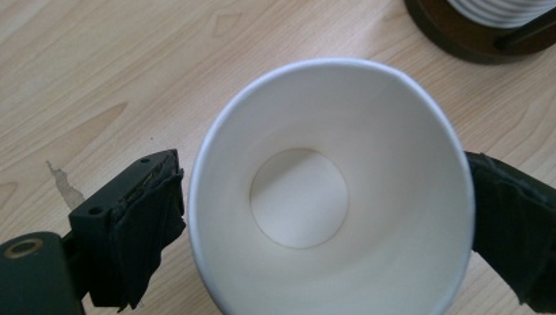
Find the distance between the spot at pixel (545, 260) and the spot at pixel (228, 31). In mm, please. Roughly is fine. Say it as you would aloud. One hundred seventy-one millimetres.
Report the depth value at the spot at pixel (228, 31). In mm, please. Roughly is fine. Say it as you would aloud. One hundred seventy-four millimetres.
In this picture, how far from the camera is the spot at pixel (83, 78)? In mm, please. Roughly is fine. Say it as you would aloud. One hundred sixty-eight millimetres.
Nearer to camera: the spot at pixel (426, 41), or the spot at pixel (545, 260)? The spot at pixel (545, 260).
Give the 3D distance separating the spot at pixel (426, 41) and the spot at pixel (171, 120). In mm, please. Roughly is fine. Say it as you would aloud. One hundred fifty-nine millimetres.
The spot at pixel (343, 8) — depth? In mm, please. Roughly is fine. Say it as you would aloud. One hundred seventy-eight millimetres.
